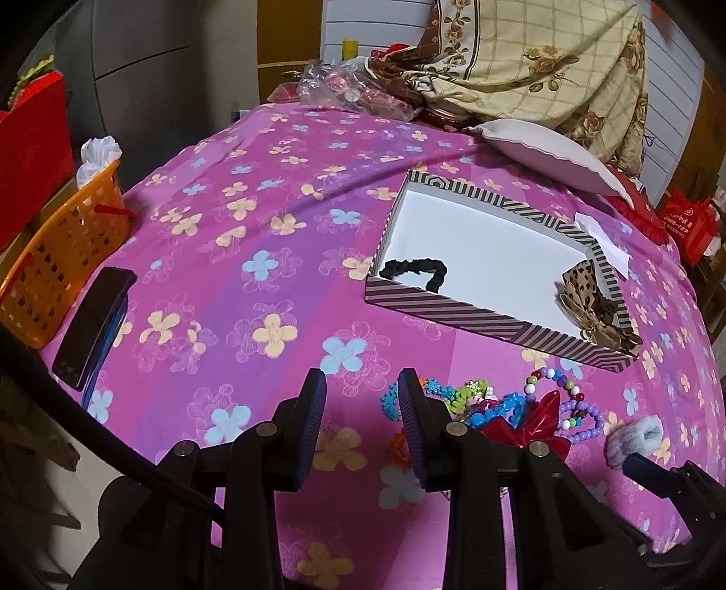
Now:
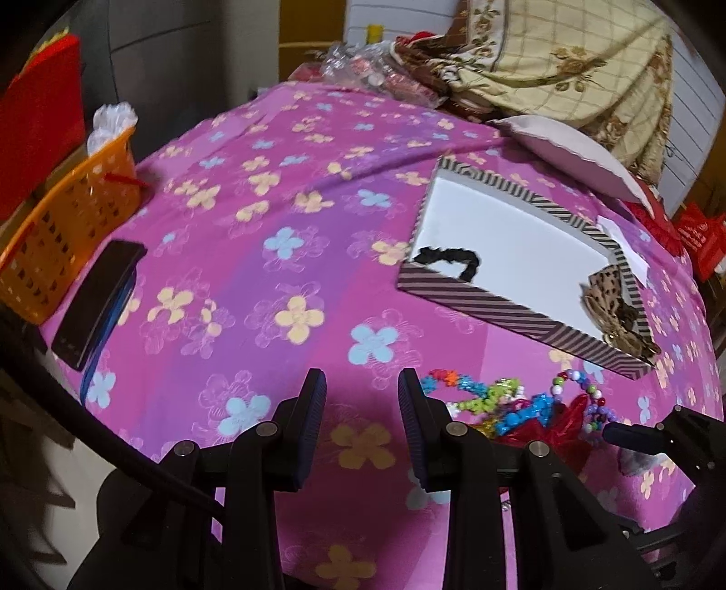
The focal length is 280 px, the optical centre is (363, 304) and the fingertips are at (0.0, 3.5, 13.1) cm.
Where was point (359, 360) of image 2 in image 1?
[330, 370]
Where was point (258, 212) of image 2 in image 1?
[236, 237]
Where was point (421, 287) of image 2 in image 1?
[388, 299]
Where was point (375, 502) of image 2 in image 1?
[350, 501]
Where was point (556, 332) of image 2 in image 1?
[525, 332]
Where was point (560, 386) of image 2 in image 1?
[534, 384]
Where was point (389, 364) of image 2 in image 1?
[359, 373]
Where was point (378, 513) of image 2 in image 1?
[353, 512]
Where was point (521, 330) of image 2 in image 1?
[490, 333]
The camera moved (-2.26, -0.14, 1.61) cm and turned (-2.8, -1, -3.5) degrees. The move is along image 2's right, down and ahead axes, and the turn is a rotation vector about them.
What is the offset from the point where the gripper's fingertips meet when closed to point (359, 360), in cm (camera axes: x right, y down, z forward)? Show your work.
Same point in image 1: (330, 370)
Lens distortion: small
With the camera's turn undone = (330, 370) rotated by (2.8, 1, 3.5) degrees = (332, 354)
Parallax in x = 332 - 359 = -27 px
Pixels from centre = 332 - 363 = -31 px
Depth = (focal length * move right - pixels from centre * move ahead) / parallax = (280 * (-2.26) - (-31) * 1.61) / (-27) = (-632.8 - (-49.91)) / (-27) = -582.89 / (-27) = 21.6 cm
Right of the camera = (x - centre x) * depth / focal length = (359 - 363) * 21.6 / 280 = -0.3 cm
Down from the camera = (y - centre y) * depth / focal length = (360 - 304) * 21.6 / 280 = 4.3 cm
Offset = (right, down, depth) - fingertips = (-0.3, 4.3, 21.6) - (0.0, 3.5, 13.1) = (-0.3, 0.8, 8.5) cm
Is that point where the fingertips would close? no
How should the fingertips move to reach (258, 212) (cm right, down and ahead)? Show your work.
Same point in image 1: (236, 237)
Lens distortion: too large to triangulate
Depth by eye ≈ 27.9 cm
Right of the camera ≈ -11.5 cm
Down from the camera ≈ -10.1 cm
Offset = (right, down, depth) - fingertips = (-11.5, -10.1, 27.9) - (0.0, 3.5, 13.1) = (-11.5, -13.6, 14.8) cm
Is that point where the fingertips would close? no
